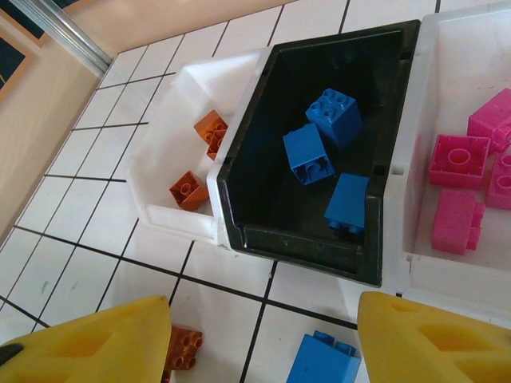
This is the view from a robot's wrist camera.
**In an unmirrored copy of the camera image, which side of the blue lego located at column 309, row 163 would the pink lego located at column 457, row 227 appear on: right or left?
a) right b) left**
a

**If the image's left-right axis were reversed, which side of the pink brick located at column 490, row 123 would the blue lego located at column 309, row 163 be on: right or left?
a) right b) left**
a

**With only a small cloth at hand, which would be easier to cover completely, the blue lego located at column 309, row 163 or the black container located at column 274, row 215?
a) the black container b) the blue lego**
b

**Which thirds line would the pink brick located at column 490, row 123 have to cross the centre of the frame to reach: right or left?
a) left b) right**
a

